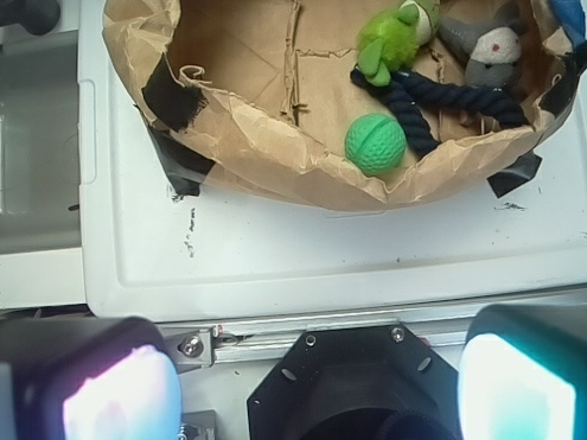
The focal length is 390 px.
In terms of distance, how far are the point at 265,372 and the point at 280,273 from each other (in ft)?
0.253

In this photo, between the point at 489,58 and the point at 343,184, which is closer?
the point at 343,184

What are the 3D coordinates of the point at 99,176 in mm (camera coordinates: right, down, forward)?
(-157, -35, 313)

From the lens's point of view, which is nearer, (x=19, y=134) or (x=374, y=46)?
(x=374, y=46)

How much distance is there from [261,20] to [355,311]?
0.781 ft

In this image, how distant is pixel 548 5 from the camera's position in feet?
0.635

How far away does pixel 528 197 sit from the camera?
0.954 ft

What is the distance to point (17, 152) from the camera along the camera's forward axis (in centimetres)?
39.3

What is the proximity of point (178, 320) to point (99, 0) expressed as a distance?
0.922 ft

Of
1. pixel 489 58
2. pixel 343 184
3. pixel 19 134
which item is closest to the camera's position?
pixel 343 184

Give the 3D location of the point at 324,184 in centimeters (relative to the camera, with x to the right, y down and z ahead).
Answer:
(1.4, -1.6, 17.5)

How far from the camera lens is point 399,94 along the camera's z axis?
10.94 inches

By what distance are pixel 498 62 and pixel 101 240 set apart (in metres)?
0.322

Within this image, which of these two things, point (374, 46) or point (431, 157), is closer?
point (431, 157)

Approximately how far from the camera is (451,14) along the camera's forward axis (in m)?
0.290

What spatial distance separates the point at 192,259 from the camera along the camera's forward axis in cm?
30.6

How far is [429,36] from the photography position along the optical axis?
0.272 metres

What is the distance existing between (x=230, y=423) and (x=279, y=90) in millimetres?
259

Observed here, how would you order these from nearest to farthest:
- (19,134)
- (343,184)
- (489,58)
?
1. (343,184)
2. (489,58)
3. (19,134)

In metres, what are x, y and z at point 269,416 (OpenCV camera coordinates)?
(-0.017, 0.139, 0.277)

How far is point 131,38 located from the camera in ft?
0.627

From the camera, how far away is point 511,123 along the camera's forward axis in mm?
251

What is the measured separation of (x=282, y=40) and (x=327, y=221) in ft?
0.478
